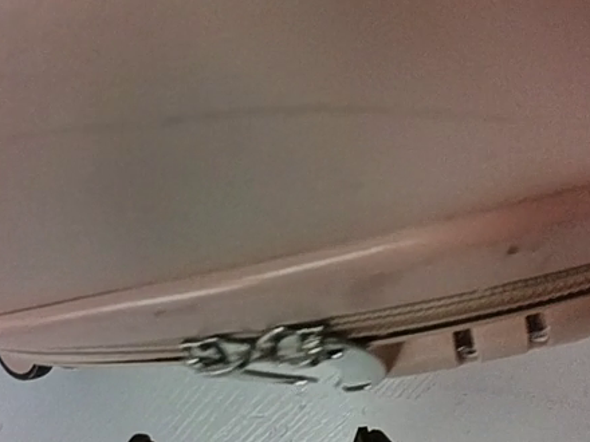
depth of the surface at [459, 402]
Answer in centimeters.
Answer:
Roughly 17 cm.
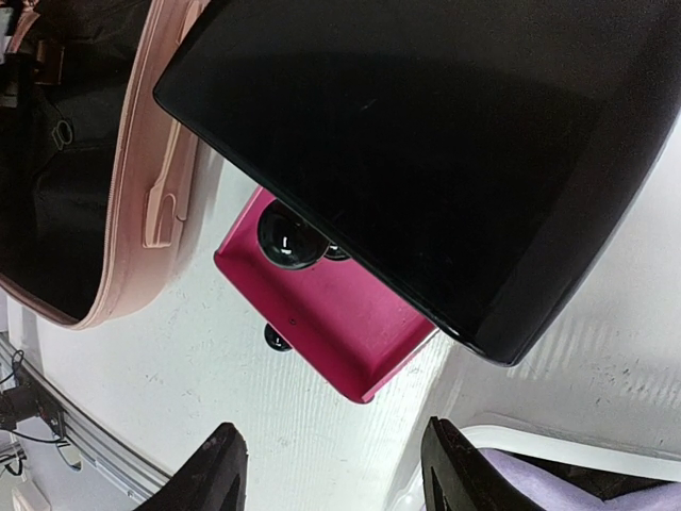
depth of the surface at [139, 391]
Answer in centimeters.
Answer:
Roughly 40 cm.
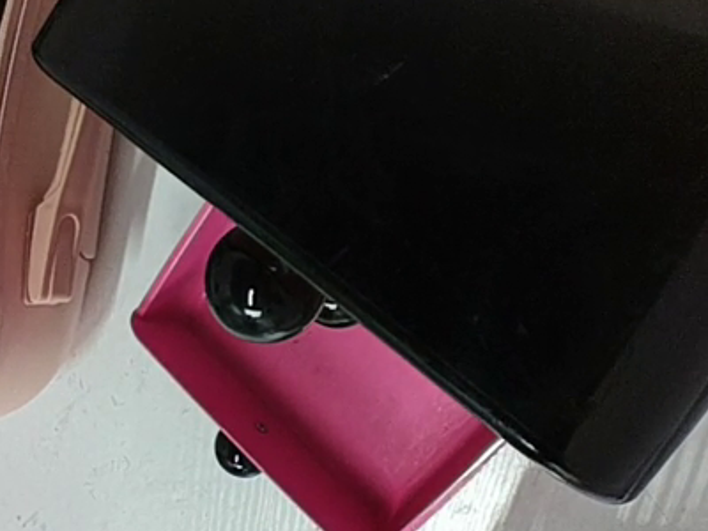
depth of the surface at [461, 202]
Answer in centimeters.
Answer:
Roughly 10 cm.
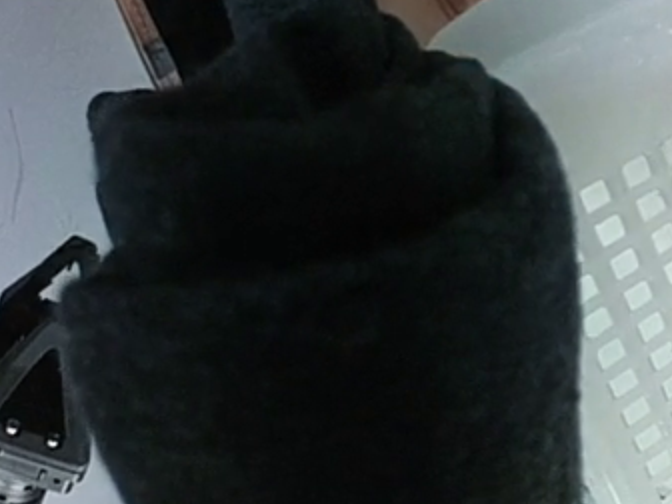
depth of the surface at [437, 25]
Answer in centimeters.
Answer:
Roughly 17 cm.
